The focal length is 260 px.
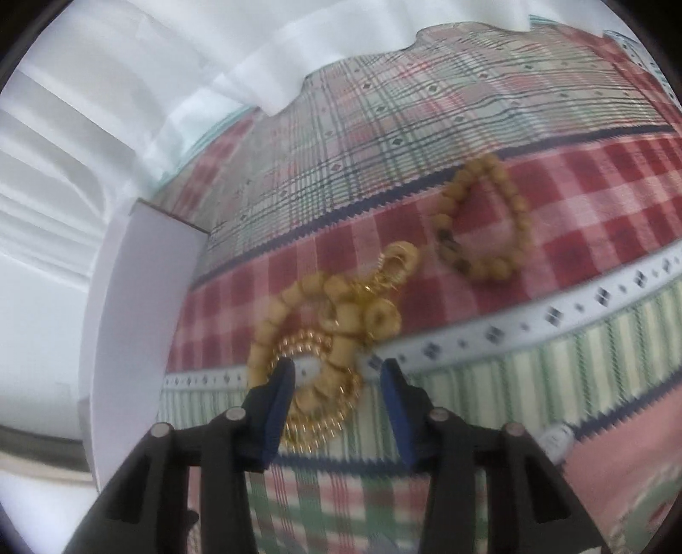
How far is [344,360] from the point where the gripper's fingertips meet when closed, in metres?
0.005

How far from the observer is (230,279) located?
22.4 cm

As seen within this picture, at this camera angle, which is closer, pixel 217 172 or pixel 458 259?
pixel 458 259

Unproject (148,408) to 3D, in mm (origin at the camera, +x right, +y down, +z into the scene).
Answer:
(-242, 147, 247)

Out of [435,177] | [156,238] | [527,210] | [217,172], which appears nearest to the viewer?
[527,210]

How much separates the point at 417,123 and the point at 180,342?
0.31 m

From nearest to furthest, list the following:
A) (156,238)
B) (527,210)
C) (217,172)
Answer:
1. (527,210)
2. (156,238)
3. (217,172)

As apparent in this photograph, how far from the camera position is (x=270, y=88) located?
0.24 m

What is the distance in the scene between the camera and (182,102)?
31.8 cm

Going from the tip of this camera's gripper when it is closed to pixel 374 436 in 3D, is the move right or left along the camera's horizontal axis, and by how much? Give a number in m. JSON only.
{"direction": "right", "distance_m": 0.020}

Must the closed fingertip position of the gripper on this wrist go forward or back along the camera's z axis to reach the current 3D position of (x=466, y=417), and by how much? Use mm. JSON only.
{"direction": "back", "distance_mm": 24}

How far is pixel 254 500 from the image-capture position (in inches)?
6.09

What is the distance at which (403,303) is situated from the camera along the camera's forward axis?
0.456 feet

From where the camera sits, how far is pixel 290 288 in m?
0.17

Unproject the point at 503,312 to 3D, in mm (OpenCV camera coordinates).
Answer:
(82, 9, 109)

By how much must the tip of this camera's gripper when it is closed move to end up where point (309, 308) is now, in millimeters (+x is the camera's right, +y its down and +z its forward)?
(-19, -27, 42)

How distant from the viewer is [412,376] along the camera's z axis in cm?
12.6

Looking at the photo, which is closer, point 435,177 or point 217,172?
point 435,177

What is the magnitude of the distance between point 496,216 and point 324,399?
140 mm

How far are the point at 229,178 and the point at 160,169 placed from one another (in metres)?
0.35

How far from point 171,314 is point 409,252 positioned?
10.27 inches

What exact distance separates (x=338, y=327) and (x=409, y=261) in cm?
5.4

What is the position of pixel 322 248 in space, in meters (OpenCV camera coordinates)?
(-0.010, -0.031, 0.179)

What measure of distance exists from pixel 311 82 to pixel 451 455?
1.263 ft

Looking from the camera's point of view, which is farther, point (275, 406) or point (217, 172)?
point (217, 172)

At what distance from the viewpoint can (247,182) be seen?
0.842ft

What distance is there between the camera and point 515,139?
4.73 inches
